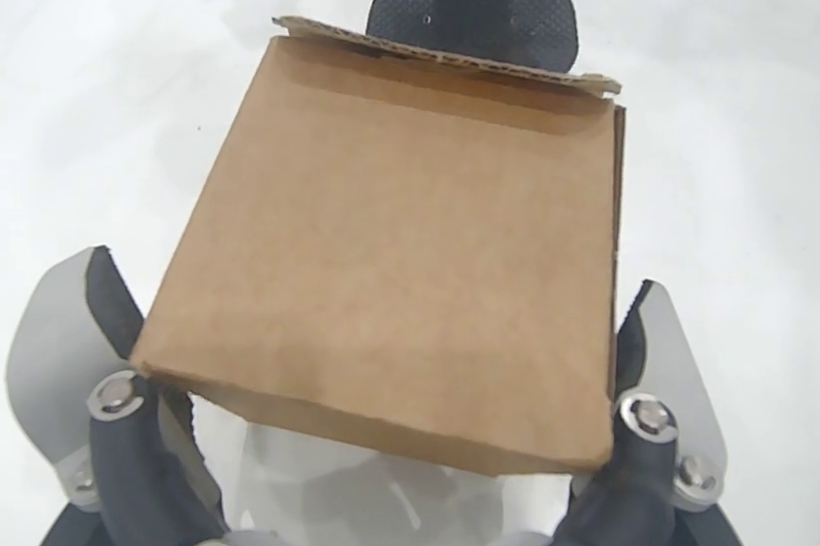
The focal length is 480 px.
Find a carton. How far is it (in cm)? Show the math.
Location: (404, 267)
Endpoints: (194, 207), (616, 290)
Span in the image = √((616 - 194)² + (290 - 207)²) = 430 px
True span ≈ 8.5 cm
Distance = focal length × true span / span in the image = 480 × 8.5 / 430 = 9.5 cm
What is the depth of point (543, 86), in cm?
11.3
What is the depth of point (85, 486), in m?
0.078
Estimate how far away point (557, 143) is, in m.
0.106
